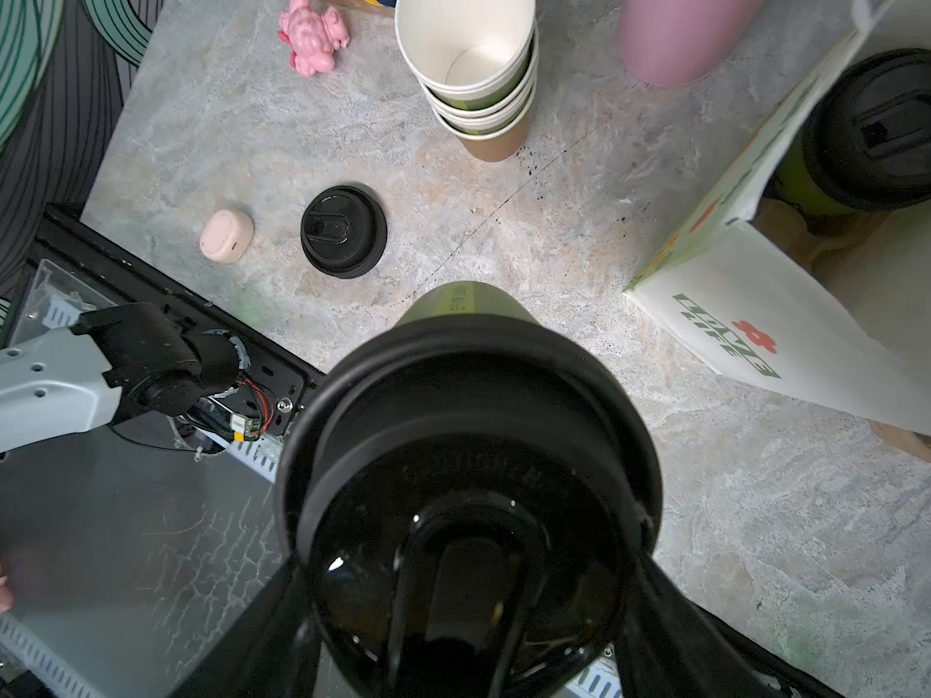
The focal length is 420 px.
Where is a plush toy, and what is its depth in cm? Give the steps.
Position in the image: (315, 35)
Opposite edges: (279, 18), (334, 51)
Apparent size = sqrt((334 - 279)^2 + (51 - 18)^2) = 64 px
Real size: about 6.3 cm
Depth = focal length * real size / apparent size = 420 * 6.3 / 64 = 41.3 cm
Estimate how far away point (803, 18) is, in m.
0.371
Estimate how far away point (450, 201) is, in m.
0.430
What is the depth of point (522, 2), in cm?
25.5
